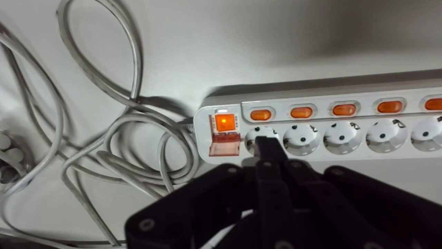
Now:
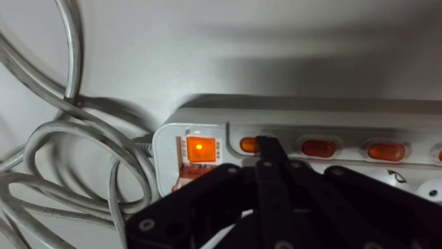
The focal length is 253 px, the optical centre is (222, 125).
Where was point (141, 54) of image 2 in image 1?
[182, 65]
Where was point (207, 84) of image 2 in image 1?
[226, 83]
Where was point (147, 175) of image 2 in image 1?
[190, 146]
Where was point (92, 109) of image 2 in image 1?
[148, 105]
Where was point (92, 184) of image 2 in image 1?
[146, 159]
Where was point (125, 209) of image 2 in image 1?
[172, 175]
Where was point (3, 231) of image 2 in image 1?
[80, 200]
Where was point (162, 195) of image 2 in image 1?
[202, 157]
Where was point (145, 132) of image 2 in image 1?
[184, 117]
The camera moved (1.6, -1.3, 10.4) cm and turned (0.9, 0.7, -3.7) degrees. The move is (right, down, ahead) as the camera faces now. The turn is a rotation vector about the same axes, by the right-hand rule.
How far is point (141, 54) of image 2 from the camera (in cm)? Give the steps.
Same point in image 1: (182, 65)
Lens distortion: small
With the camera's turn undone = (182, 65) rotated by (-0.9, -0.7, 3.7) degrees = (183, 67)
Parallax in x = 183 - 141 = 42 px
Pixels from centre = 183 - 222 = -39 px
Depth = (focal length * move right - pixels from centre * move ahead) / parallax = (253 * 1.6 - (-39) * 10.4) / 42 = (404.8 - (-405.6)) / 42 = 810.4 / 42 = 19.3 cm
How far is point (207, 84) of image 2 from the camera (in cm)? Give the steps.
Same point in image 1: (226, 83)
Lens distortion: small
With the camera's turn undone = (226, 83) rotated by (-0.9, -0.7, 3.7) degrees = (225, 87)
Parallax in x = 225 - 207 = 18 px
Pixels from centre = 225 - 222 = 3 px
Depth = (focal length * move right - pixels from centre * move ahead) / parallax = (253 * 1.6 - 3 * 10.4) / 18 = (404.8 - 31.2) / 18 = 373.6 / 18 = 20.8 cm
